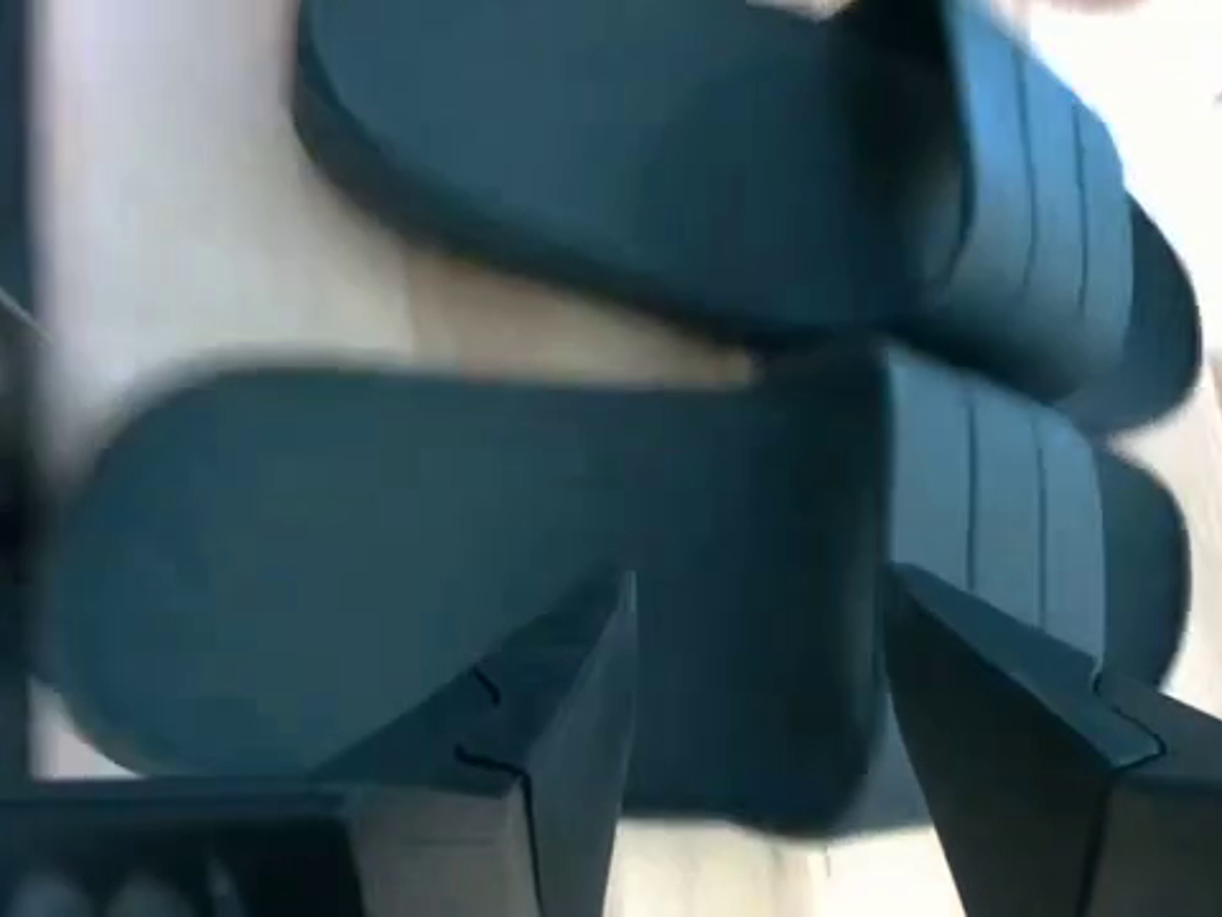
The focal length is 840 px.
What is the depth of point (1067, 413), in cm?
21.3
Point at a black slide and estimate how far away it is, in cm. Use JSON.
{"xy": [324, 523], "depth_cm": 13.7}
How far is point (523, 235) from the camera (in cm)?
17.0
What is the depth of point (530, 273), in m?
0.182
